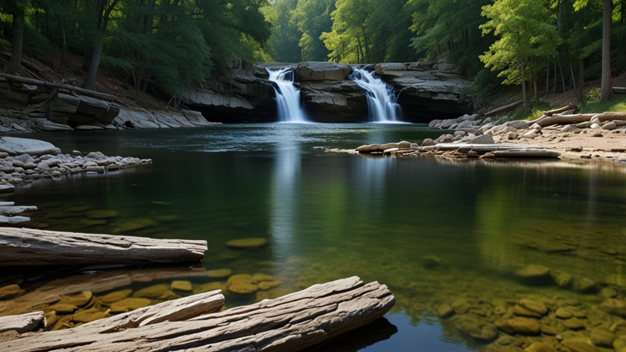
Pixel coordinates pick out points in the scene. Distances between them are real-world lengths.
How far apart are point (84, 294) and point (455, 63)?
3815 cm

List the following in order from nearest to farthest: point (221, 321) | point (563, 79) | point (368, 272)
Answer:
point (221, 321) → point (368, 272) → point (563, 79)

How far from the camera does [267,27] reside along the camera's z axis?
31.8 m

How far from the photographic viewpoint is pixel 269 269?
3002mm

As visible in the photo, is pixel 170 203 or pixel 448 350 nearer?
pixel 448 350

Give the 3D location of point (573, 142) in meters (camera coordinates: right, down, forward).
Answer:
(7.74, -0.99, 11.65)

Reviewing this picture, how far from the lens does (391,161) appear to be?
10.1m

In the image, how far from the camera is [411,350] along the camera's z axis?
2020 mm

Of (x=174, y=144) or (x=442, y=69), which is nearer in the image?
(x=174, y=144)

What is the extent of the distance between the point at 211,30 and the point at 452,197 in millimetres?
29367

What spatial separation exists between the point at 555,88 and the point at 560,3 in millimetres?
4954

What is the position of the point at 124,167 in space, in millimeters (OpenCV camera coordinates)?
(-4231, -199, 8781)

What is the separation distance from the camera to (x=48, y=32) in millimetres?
24578

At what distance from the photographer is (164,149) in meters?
12.8

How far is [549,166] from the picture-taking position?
8.74m

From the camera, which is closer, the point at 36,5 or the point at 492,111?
the point at 36,5

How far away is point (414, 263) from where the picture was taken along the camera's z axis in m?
3.11

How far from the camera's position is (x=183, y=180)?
712 centimetres

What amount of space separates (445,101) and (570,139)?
2163 cm

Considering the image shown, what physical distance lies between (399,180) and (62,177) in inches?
249

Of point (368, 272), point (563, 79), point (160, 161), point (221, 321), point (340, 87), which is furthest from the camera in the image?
point (340, 87)

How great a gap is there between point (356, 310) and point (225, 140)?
15.3 metres

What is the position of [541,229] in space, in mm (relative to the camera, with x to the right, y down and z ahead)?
(2353, 550, 4023)
